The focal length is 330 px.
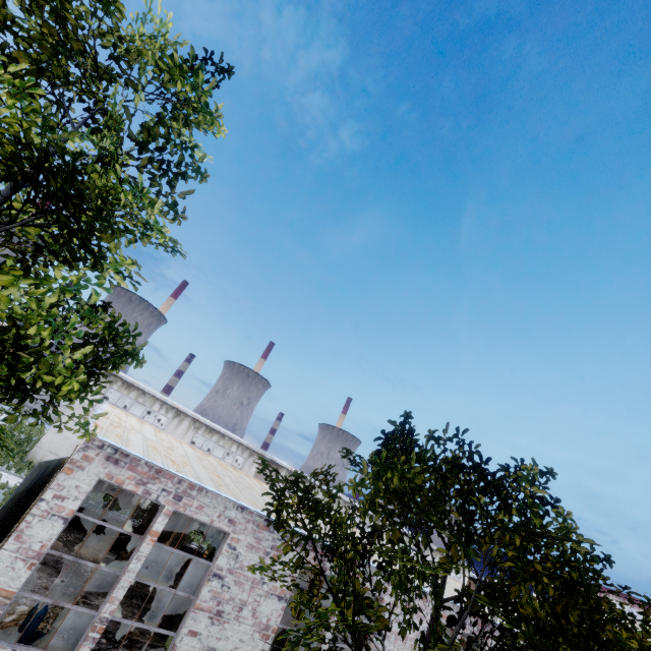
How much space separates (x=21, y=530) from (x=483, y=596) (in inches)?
352

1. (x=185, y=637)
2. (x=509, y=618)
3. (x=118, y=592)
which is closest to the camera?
(x=509, y=618)

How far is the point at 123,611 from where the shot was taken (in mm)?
11625

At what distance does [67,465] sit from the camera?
7.41 metres

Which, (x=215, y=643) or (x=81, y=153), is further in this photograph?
(x=215, y=643)

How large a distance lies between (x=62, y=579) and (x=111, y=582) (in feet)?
6.83

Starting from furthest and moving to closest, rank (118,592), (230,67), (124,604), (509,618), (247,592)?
(124,604) > (247,592) > (118,592) > (230,67) > (509,618)

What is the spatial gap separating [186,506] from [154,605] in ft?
28.1

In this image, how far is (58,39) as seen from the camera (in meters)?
4.83

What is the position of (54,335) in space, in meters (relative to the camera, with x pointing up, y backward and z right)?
(-0.15, -5.03, -4.19)

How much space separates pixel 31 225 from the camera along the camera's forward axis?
4.40m

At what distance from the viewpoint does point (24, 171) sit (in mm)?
3779

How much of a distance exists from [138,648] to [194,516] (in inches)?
228

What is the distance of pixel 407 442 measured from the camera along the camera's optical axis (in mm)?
7094

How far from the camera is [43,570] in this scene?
11.7m

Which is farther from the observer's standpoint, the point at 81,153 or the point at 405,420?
the point at 405,420

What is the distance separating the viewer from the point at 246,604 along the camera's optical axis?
8.84 m

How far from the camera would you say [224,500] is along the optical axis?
904 cm

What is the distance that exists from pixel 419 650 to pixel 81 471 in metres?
7.65

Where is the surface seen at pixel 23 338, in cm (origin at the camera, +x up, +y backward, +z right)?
(-18, -473, -438)

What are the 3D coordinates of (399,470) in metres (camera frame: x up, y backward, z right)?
(-2.67, -6.00, 1.36)

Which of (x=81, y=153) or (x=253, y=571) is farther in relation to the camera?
(x=253, y=571)

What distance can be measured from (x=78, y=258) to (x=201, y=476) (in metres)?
7.53
